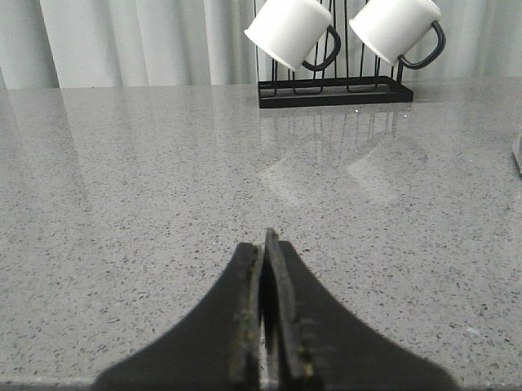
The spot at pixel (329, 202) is 0 mm above the counter.
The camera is 155 mm above the counter.
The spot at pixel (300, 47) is 86 mm above the counter.
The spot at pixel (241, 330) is 102 mm above the counter.
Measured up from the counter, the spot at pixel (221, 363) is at 105 mm.
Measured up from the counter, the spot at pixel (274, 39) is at 99 mm.
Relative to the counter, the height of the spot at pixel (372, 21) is 114 mm.
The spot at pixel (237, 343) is 103 mm above the counter.
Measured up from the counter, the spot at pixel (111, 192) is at 0 mm.
